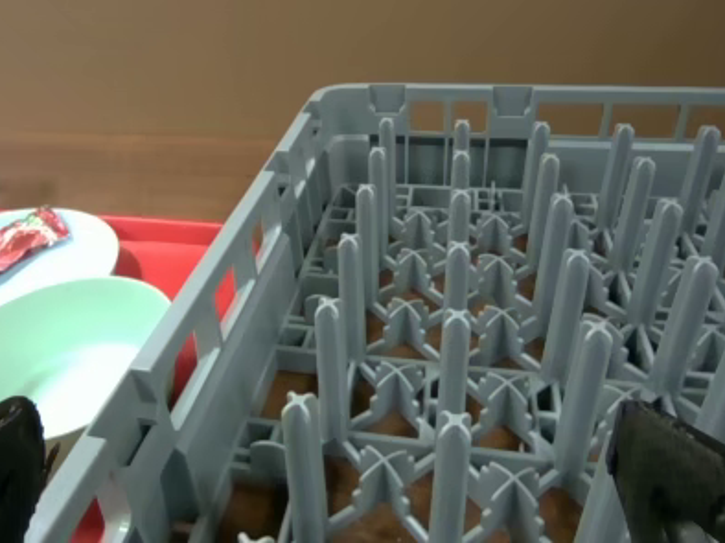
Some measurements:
Input: Which way should the pale blue plate at pixel (x=81, y=258) be pushed to move it toward the nearest side edge of the photo, right or left?
Output: left
Input: Hooking the pale blue plate at pixel (x=81, y=258) and towing it leftward across the picture would take it which way, away from the centre or toward the centre?
Output: away from the centre
